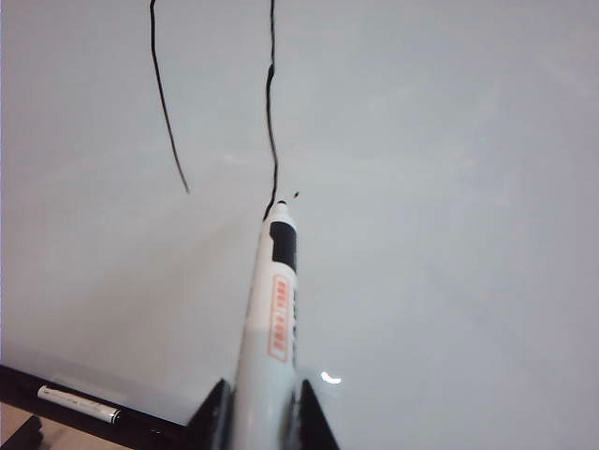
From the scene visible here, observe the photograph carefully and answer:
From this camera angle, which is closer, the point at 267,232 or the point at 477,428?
the point at 267,232

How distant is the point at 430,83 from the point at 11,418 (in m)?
1.497

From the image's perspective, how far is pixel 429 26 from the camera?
223 mm

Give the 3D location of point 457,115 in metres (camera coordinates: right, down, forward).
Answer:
(0.085, -0.060, 0.239)

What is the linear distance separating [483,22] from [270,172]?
0.499 feet

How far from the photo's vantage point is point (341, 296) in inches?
12.71

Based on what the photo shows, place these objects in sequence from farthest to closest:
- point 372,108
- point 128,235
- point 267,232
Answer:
point 128,235
point 372,108
point 267,232

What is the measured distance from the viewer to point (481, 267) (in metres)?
0.277

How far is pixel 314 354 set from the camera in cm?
35.9

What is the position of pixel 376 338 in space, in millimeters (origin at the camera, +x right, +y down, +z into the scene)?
(56, 89, 331)

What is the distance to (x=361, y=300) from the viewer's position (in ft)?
1.044

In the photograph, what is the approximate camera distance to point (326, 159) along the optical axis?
276 millimetres

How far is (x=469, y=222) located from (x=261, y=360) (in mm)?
203

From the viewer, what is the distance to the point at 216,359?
15.73 inches

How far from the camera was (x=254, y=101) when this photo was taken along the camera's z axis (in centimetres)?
27.2

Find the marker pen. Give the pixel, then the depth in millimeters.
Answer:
(269,328), 111 millimeters

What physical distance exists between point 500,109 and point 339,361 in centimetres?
22.8

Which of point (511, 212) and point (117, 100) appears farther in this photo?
point (117, 100)
